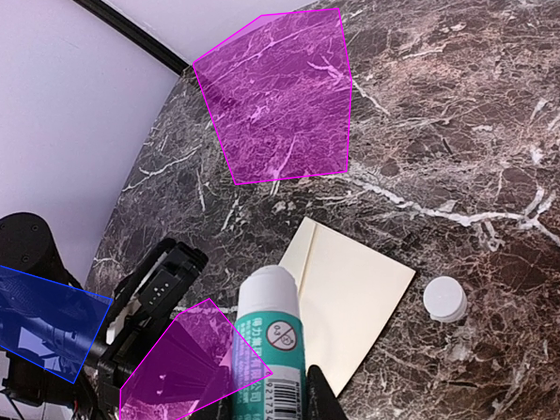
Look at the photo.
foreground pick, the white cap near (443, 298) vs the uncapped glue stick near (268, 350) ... the uncapped glue stick
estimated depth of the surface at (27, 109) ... 51.7 centimeters
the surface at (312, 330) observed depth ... 22.6 centimeters
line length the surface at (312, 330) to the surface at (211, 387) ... 16.1 centimeters
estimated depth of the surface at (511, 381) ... 12.8 centimeters
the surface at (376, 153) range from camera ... 25.8 centimeters
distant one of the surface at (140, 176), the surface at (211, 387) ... the surface at (140, 176)
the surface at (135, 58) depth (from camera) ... 69.5 centimeters
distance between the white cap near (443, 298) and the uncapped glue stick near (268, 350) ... 11.8 centimeters
